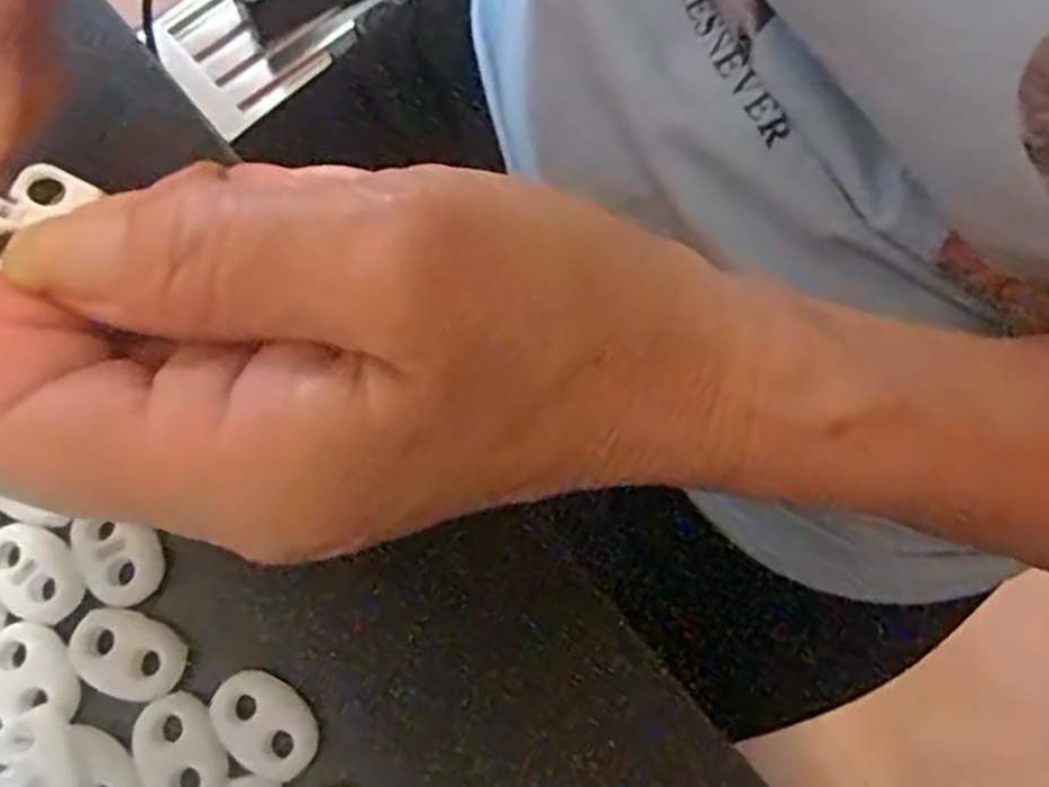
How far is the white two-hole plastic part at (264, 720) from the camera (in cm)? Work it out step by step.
Endpoints: (224, 681), (305, 770)
Actual size ≈ 2.3 cm
Size in the image = √((305 − 224)² + (770 − 681)²) = 120 px
Focal length ≈ 900 px
Distance = focal length × actual size / size in the image = 900 × 2.3 / 120 = 17.2 cm
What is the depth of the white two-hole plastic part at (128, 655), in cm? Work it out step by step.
Endpoints: (67, 653), (188, 653)
Actual size ≈ 2.4 cm
Size in the image = 188 − 67 = 121 px
Distance = focal length × actual size / size in the image = 900 × 2.4 / 121 = 17.9 cm
